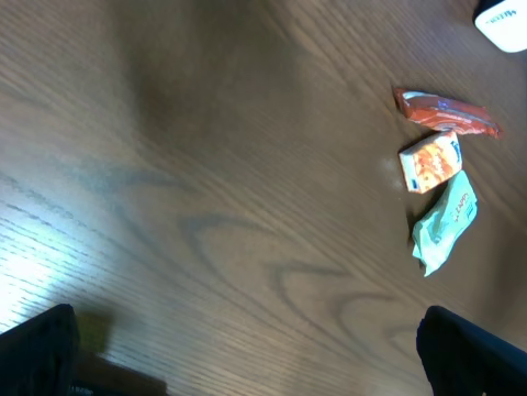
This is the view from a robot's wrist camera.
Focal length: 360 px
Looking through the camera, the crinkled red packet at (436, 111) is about 41.2 centimeters away.
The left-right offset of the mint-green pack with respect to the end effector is 25.7 centimeters right.
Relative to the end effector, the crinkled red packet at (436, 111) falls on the right.
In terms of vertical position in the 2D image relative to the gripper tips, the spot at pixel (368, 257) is further up.
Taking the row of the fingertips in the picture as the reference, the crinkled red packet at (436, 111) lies above it.
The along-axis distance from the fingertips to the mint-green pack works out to 32.5 centimeters.
